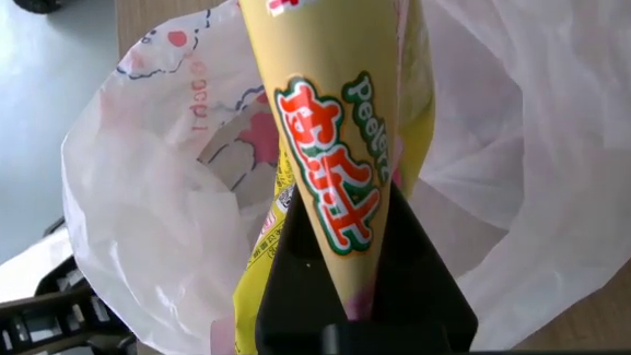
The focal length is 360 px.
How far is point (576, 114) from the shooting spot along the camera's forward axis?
0.18 metres

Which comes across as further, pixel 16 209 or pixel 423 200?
pixel 16 209

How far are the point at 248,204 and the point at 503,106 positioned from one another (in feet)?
0.61

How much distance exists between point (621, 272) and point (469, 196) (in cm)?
9.5

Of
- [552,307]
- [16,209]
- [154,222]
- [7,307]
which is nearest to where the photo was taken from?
[552,307]

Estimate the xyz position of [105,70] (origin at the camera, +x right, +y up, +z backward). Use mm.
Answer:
(-816, 417, -1339)

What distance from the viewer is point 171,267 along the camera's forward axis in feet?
0.63

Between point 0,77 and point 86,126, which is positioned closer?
point 86,126

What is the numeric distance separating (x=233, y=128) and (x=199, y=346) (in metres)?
0.16

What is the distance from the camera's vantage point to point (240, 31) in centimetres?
22.4

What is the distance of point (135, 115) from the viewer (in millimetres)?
244

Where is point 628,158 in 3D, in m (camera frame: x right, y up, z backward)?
(0.129, 0.008, -0.148)

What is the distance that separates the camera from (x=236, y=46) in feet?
0.77

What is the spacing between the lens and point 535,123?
208 mm

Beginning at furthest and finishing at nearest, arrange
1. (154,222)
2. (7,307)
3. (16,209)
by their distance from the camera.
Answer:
(16,209), (7,307), (154,222)

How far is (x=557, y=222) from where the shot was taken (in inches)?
6.66

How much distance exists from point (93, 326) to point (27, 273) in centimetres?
27.5

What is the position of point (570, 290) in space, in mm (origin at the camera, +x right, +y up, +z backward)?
(103, -46, -147)

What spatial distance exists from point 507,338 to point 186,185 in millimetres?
219

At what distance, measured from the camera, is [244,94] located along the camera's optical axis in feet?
0.88

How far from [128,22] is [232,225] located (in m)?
0.24

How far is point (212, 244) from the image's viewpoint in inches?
9.57

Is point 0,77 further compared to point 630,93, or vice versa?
point 0,77
